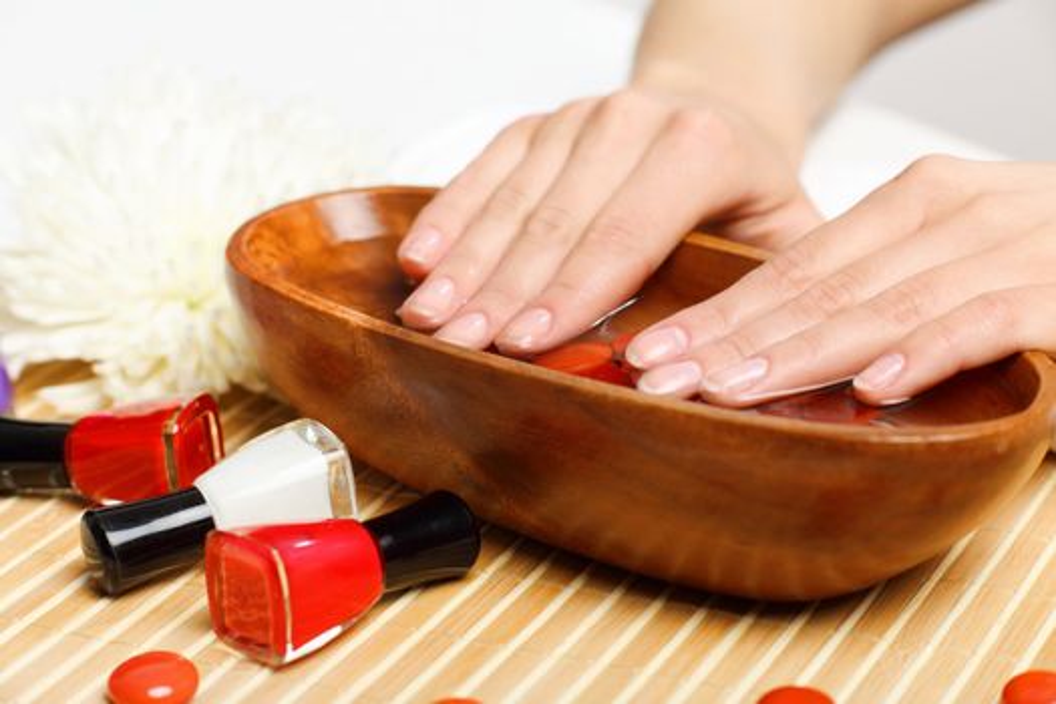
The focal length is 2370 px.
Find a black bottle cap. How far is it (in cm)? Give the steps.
Pixel: (143, 538)
Opposite edges: (85, 560), (212, 513)
Apparent size = sqrt((212 - 85)^2 + (560 - 513)^2) = 135 px
Real size: about 3.0 cm
Distance from the camera = focal length * real size / apparent size = 2370 * 3.0 / 135 = 52.7 cm
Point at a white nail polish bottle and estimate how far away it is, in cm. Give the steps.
Pixel: (222, 503)
Opposite edges: (87, 560), (346, 455)
Apparent size = sqrt((346 - 87)^2 + (560 - 455)^2) = 279 px
Real size: about 6.3 cm
Distance from the camera = focal length * real size / apparent size = 2370 * 6.3 / 279 = 53.5 cm
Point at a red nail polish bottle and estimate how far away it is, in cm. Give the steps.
Pixel: (328, 574)
Opposite edges: (210, 610), (477, 525)
Apparent size = sqrt((477 - 210)^2 + (610 - 525)^2) = 280 px
Real size: about 6.0 cm
Distance from the camera = focal length * real size / apparent size = 2370 * 6.0 / 280 = 50.8 cm
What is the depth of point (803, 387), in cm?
53.9
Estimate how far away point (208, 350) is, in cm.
62.6
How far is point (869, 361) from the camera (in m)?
0.542
